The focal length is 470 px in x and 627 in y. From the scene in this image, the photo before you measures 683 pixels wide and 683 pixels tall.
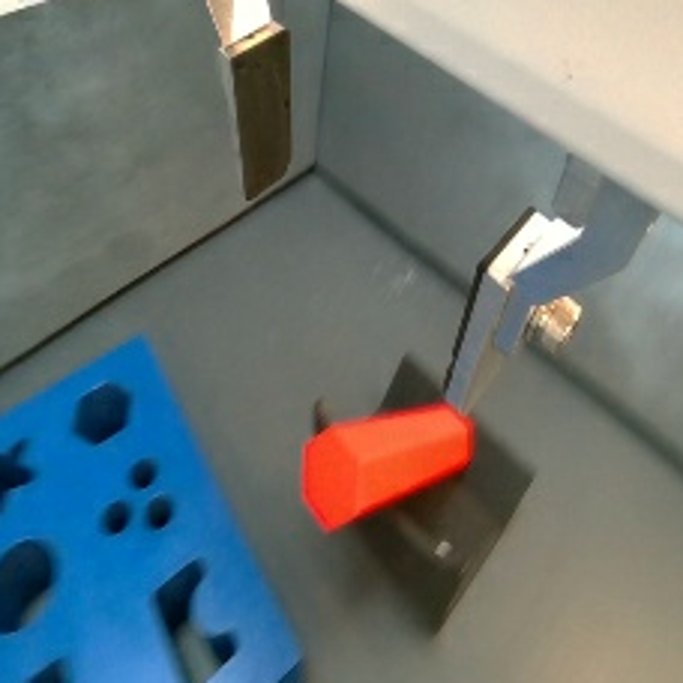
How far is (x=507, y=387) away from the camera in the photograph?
1.383 ft

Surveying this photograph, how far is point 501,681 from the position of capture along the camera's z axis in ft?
0.967

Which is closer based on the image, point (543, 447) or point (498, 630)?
point (498, 630)

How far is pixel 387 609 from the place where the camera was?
315 millimetres

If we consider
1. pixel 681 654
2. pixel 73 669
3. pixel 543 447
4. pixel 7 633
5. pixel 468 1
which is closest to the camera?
pixel 468 1

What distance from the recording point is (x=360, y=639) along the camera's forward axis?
304 millimetres

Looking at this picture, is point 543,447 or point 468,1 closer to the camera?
point 468,1

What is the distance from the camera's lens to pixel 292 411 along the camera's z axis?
399 mm

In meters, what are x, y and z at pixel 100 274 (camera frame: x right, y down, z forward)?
(-0.235, -0.049, 0.448)

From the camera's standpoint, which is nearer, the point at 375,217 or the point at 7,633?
the point at 7,633

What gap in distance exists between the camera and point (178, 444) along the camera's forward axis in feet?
1.043

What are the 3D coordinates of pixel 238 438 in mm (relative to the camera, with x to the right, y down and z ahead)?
(-85, 60, 382)

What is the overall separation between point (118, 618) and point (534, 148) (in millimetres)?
454

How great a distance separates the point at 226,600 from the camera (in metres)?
0.265

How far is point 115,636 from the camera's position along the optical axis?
25.1 centimetres

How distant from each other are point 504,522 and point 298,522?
0.151 meters

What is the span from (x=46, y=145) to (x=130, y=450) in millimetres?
257

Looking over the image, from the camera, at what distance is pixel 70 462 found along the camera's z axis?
1.006ft

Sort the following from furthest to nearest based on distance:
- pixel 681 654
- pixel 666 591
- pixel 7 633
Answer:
pixel 666 591 → pixel 681 654 → pixel 7 633

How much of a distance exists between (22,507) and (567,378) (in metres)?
0.437

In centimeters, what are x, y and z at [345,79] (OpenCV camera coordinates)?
(0.5, -23.9, 57.7)

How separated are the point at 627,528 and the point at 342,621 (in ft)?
0.726

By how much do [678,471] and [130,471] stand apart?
0.420 metres
